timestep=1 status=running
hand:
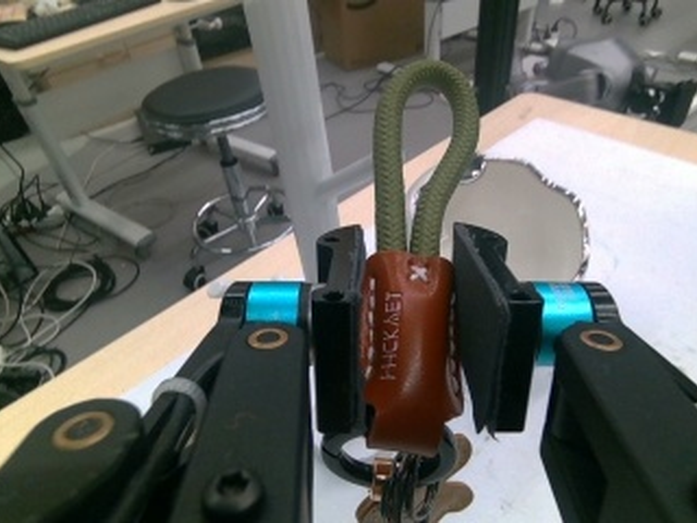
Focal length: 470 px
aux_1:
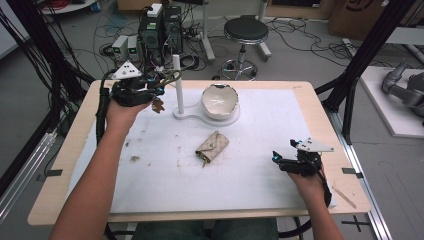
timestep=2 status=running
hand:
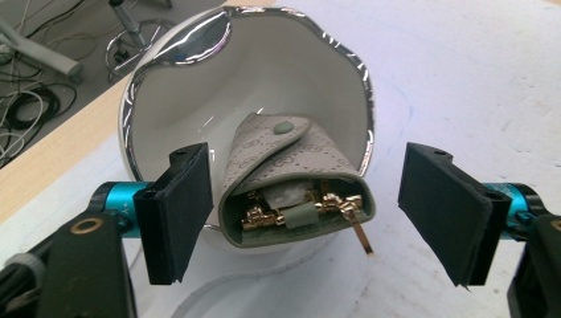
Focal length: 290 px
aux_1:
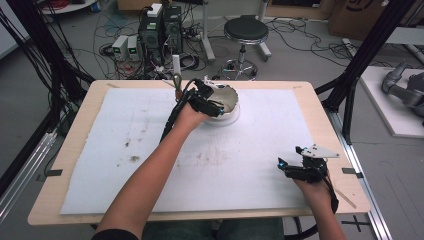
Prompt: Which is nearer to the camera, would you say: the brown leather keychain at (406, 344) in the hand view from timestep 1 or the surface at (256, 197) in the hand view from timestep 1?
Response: the brown leather keychain at (406, 344) in the hand view from timestep 1

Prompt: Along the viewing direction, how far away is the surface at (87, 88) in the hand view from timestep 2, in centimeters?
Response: 118.7 centimeters

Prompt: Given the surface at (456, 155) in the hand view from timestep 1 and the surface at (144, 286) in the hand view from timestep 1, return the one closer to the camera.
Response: the surface at (456, 155) in the hand view from timestep 1

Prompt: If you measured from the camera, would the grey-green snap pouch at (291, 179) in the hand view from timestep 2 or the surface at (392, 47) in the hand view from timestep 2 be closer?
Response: the grey-green snap pouch at (291, 179) in the hand view from timestep 2

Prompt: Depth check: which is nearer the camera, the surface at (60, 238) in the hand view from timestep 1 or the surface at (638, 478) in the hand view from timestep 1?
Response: the surface at (638, 478) in the hand view from timestep 1

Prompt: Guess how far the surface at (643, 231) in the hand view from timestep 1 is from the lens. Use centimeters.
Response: 42.7 centimeters

